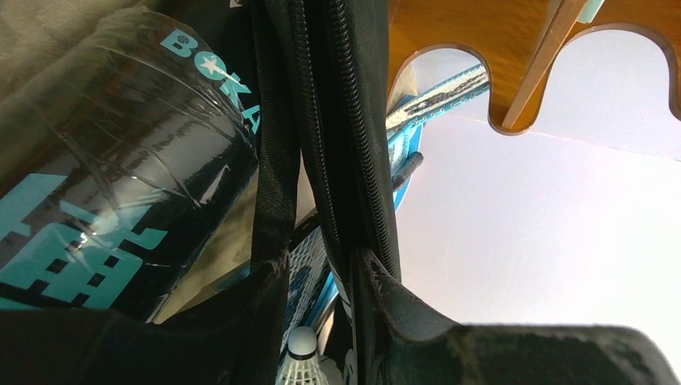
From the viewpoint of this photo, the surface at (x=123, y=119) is 8.5 centimeters away.
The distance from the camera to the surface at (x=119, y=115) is 8.5 centimeters.
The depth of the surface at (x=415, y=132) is 69.1 centimeters.
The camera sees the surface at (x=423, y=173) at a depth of 81.2 centimeters.
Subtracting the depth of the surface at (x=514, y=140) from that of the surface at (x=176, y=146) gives -67.5 centimeters.
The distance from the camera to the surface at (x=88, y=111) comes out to 8.3 centimeters.
